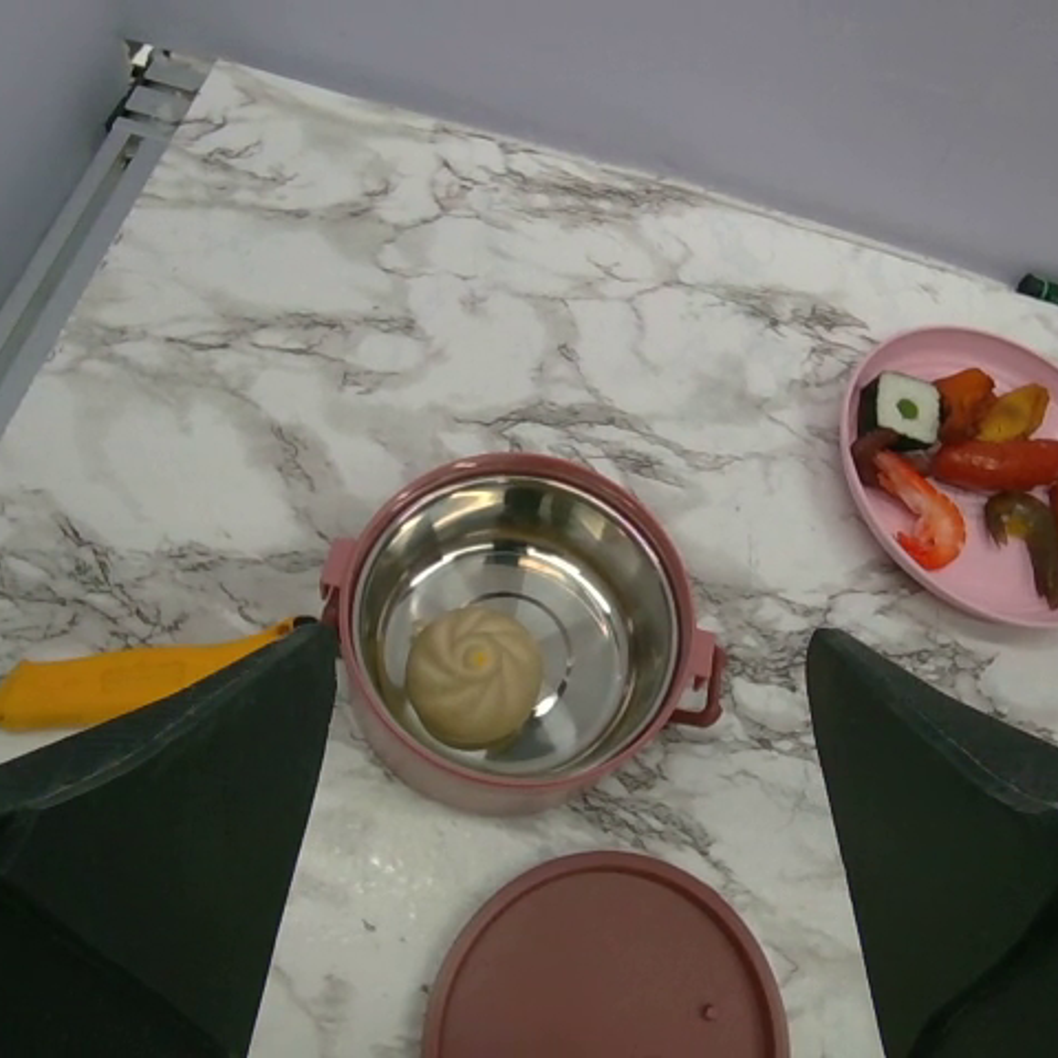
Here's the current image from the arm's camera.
When adding a border on one side to centre the pink plate at 986,583, which side is left without a border, left or right?
A. left
B. right
-> A.
To shove the pink plate at 986,583 toward the middle of the image, which side of it do you press on, right or left?
A. right
B. left
-> A.
